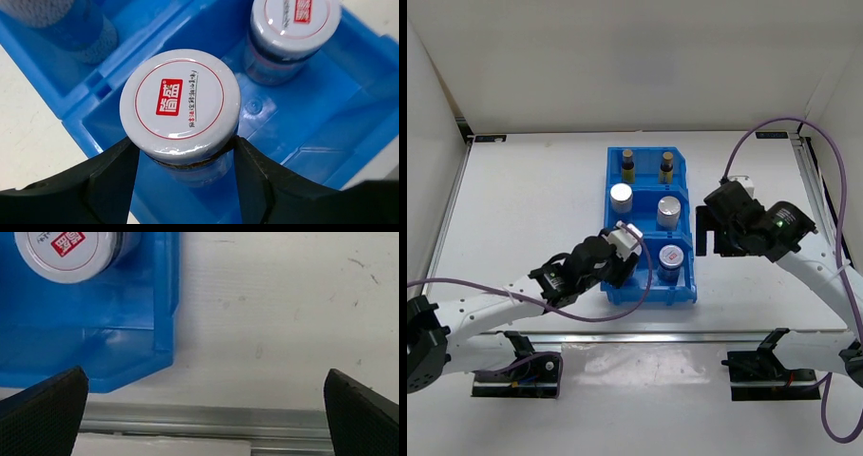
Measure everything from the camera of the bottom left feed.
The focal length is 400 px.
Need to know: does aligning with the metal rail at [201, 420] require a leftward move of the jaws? yes
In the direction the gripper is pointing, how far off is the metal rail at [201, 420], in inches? 3.9 in
